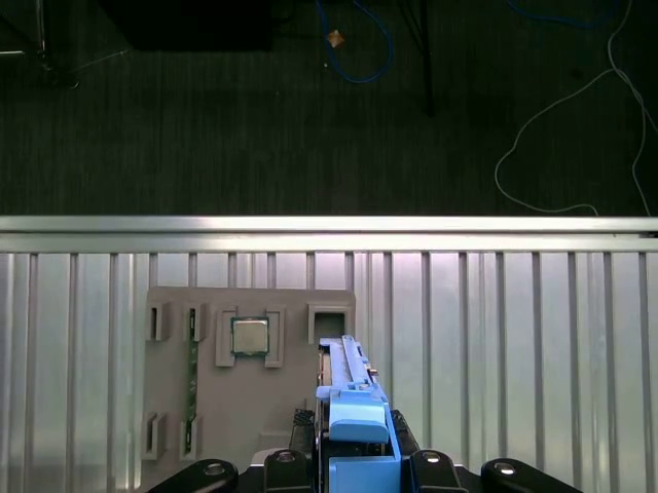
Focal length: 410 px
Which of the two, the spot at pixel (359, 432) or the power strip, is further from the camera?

Not found

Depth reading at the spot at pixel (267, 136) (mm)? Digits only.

1237

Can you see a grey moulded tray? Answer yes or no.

Yes

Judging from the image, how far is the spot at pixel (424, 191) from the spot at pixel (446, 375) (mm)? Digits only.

910

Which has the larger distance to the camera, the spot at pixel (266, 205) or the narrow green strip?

spot at pixel (266, 205)

